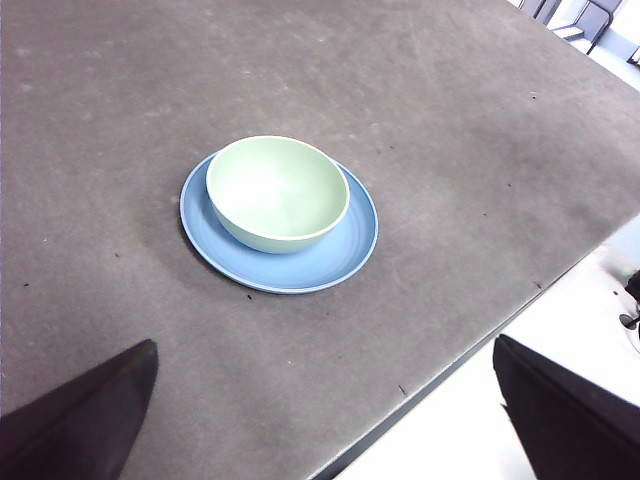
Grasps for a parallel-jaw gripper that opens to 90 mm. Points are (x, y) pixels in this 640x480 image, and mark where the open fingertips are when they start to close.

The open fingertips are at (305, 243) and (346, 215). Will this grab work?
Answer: No

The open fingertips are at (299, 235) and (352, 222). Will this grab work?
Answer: No

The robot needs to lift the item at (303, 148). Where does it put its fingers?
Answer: [[216, 254], [246, 222]]

